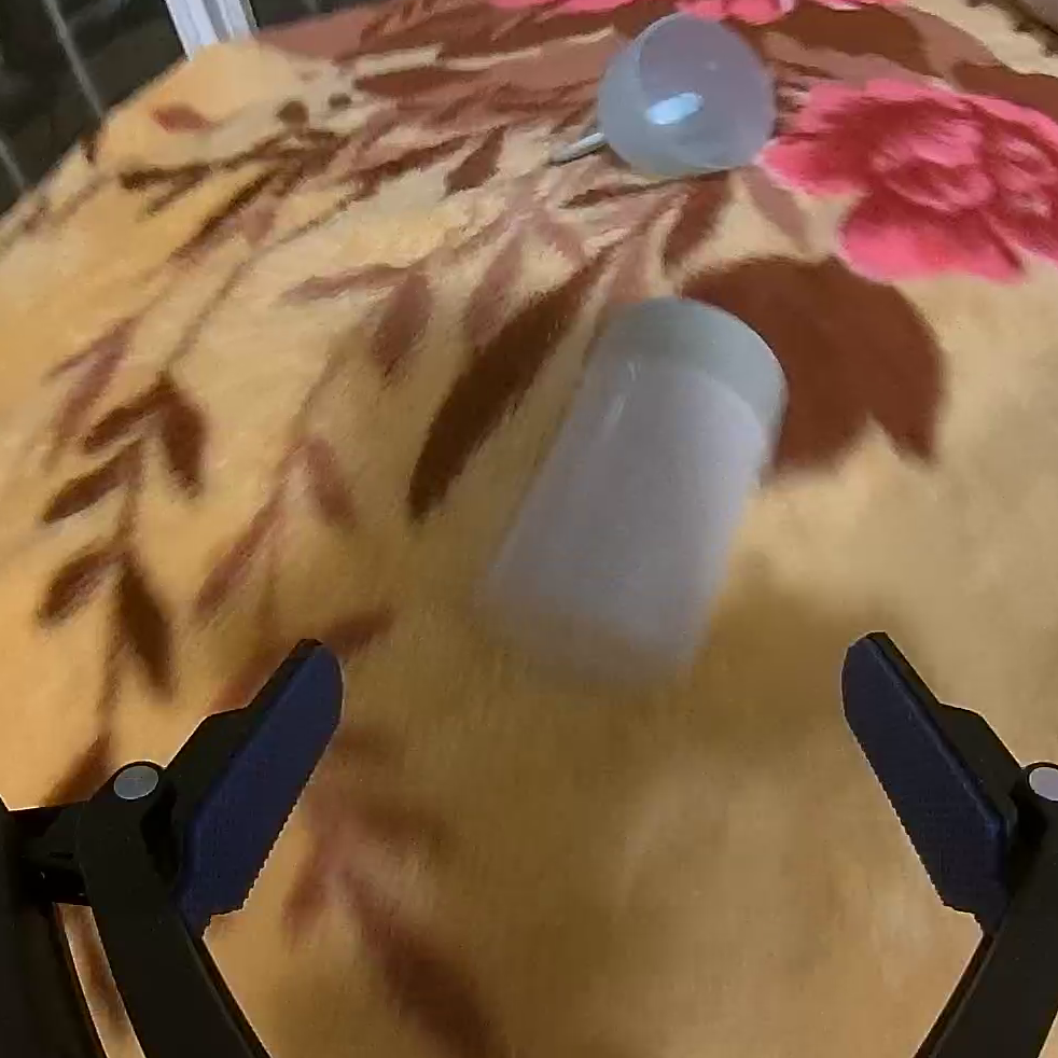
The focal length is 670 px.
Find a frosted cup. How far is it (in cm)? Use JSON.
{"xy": [604, 578], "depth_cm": 12.4}
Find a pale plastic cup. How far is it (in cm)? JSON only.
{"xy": [688, 96], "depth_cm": 20.7}
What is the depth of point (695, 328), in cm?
14.2
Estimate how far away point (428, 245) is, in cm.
22.6
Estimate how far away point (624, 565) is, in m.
0.126
